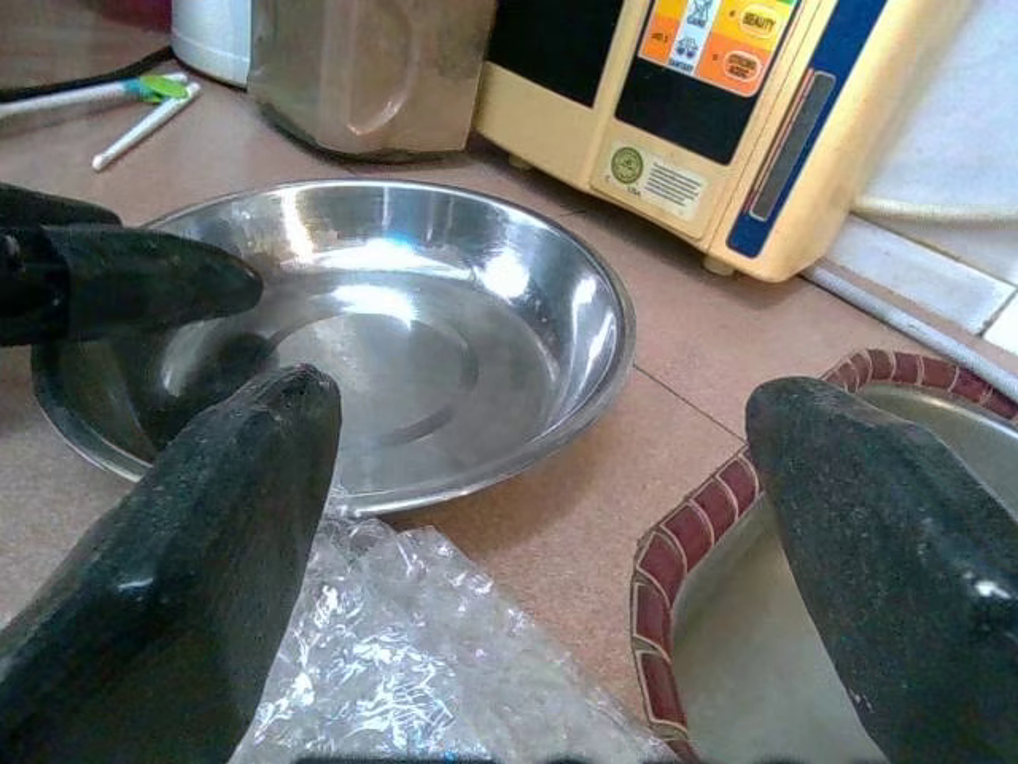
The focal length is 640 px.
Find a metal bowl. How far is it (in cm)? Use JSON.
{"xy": [468, 327], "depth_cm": 24.6}
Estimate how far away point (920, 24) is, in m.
0.27
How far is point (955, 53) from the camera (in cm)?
38.0
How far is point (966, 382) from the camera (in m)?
0.35
